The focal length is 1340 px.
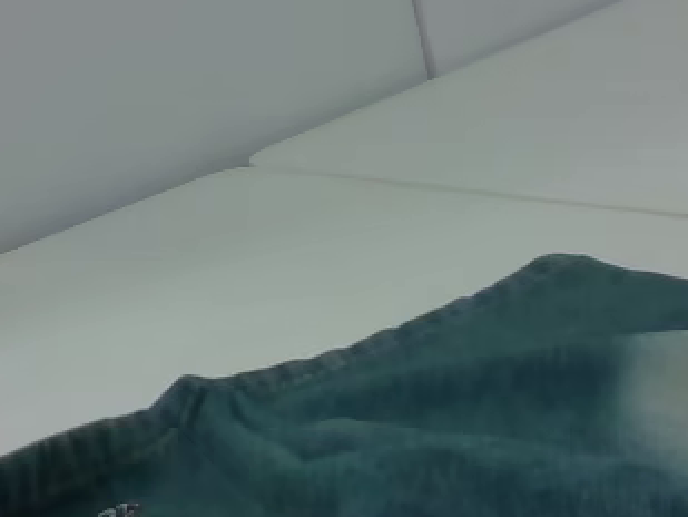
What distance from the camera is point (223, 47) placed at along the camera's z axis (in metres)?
0.974

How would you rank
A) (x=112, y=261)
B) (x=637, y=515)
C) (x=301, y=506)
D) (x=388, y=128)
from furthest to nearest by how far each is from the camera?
(x=388, y=128), (x=112, y=261), (x=301, y=506), (x=637, y=515)

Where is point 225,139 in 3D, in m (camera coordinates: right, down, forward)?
(-0.087, -0.088, 0.986)

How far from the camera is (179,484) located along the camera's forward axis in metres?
0.468

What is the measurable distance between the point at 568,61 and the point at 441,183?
275 millimetres

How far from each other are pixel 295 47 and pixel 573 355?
0.565 metres

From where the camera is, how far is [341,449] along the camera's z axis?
431 mm

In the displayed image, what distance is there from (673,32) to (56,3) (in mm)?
456

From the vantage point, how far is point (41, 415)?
0.596 meters

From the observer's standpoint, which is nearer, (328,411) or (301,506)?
(301,506)

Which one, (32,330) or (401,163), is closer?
(32,330)

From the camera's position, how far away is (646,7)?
1.130 metres

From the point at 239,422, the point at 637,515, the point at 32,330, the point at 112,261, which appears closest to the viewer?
the point at 637,515

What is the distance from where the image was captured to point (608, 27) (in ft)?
3.611

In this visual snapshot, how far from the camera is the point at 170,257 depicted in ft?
2.581

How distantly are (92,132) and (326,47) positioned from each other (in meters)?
0.201

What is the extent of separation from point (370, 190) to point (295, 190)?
0.065 metres

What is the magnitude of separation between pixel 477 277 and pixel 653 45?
0.436m

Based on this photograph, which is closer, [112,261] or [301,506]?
[301,506]

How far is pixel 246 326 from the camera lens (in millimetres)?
646

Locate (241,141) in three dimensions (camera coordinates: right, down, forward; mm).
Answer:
(-76, -87, 994)

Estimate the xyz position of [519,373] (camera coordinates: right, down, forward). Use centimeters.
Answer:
(6.3, 4.1, 49.0)

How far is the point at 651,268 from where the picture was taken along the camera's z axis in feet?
1.937
